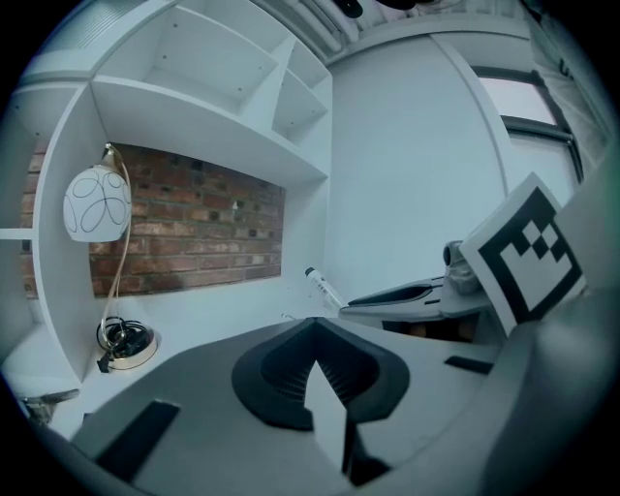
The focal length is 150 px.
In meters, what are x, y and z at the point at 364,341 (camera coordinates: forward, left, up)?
(0.068, -0.028, -0.052)

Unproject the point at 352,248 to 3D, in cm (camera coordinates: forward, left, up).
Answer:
(51.8, -14.5, -1.4)

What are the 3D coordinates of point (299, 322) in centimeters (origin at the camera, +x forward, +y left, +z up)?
(9.7, 0.9, -5.5)

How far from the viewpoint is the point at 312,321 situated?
0.100 meters

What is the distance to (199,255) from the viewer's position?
45.1 cm

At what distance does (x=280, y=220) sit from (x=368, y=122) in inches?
25.77

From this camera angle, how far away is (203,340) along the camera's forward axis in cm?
27.1

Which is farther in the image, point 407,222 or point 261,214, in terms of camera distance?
point 261,214

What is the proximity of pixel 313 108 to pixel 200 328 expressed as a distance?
2.914 feet

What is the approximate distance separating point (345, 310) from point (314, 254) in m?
0.433

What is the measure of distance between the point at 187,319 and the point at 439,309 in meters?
0.562

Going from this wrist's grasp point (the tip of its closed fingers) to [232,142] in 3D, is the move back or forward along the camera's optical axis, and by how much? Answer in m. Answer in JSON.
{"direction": "forward", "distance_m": 0.201}

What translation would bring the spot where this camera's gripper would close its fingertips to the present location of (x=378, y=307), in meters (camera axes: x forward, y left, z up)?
(0.003, -0.049, 0.000)

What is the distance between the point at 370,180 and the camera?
1.710ft

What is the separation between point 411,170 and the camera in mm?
494

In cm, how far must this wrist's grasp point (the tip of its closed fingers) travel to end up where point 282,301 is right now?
51.3

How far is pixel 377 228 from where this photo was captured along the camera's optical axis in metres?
0.507

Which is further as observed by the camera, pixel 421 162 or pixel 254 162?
pixel 421 162

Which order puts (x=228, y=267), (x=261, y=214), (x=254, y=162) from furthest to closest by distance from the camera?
(x=261, y=214) → (x=228, y=267) → (x=254, y=162)

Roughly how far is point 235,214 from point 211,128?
1.154 ft

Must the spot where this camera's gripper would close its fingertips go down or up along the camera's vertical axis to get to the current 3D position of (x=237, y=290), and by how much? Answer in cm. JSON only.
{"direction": "down", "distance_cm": 11.7}

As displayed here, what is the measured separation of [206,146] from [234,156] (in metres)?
0.089

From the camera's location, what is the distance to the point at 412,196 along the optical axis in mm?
490

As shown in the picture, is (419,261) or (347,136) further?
(347,136)

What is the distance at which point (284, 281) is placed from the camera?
0.670 metres

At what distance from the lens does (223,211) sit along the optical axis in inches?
20.11

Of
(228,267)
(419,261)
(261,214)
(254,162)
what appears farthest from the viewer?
(261,214)
